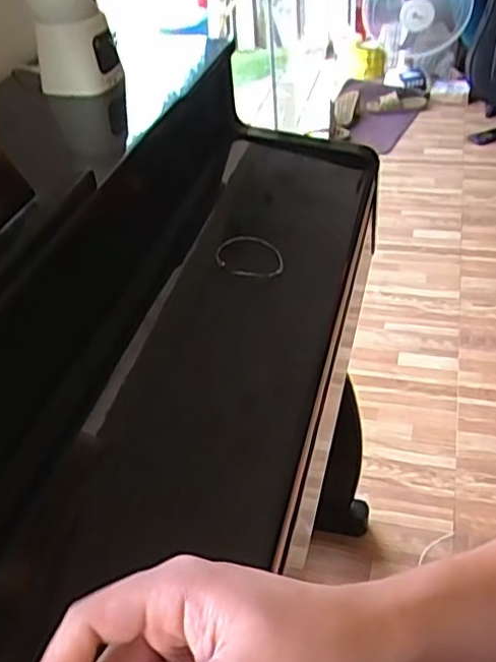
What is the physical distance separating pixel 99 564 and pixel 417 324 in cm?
91.8

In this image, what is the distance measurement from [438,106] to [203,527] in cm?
163.2

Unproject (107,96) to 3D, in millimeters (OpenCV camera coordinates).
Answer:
(-141, -235, 663)

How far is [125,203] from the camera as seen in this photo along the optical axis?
91.9 cm

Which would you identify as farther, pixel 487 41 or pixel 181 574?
pixel 487 41

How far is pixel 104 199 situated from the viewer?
918 millimetres

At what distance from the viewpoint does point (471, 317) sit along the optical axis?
1.62m

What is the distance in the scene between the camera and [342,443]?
125.7cm

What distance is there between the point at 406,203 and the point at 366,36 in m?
0.74

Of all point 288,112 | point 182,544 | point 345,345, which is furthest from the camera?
point 288,112

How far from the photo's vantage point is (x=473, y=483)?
4.268 feet

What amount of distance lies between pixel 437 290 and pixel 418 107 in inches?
32.87

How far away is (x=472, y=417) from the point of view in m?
1.42

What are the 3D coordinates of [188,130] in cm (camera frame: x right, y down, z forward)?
(-7.1, -24.0, 79.4)

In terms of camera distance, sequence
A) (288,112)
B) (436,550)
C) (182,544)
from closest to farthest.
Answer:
(436,550) < (182,544) < (288,112)

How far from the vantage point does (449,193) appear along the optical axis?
1.93 metres

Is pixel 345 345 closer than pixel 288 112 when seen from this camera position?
Yes

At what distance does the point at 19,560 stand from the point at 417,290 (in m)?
1.12

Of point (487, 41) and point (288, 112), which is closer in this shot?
point (487, 41)

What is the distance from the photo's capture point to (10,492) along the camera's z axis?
1215 mm

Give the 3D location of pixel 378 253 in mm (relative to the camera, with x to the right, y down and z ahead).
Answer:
(355, -210, 1797)

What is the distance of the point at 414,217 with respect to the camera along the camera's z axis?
1.89 metres

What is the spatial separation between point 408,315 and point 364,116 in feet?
3.15
